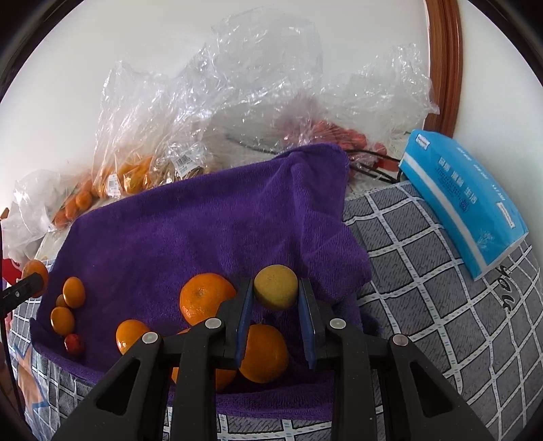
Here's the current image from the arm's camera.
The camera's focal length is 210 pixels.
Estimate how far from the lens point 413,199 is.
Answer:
About 17.2cm from the camera.
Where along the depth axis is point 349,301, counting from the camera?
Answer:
Its depth is about 10.5cm.
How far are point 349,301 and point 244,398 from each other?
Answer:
I get 7.6cm.
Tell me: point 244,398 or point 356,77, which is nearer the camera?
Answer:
Point 244,398 is in front.
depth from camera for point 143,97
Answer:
Around 22.0cm.
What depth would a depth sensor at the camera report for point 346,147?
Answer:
I'd estimate 22.9cm.
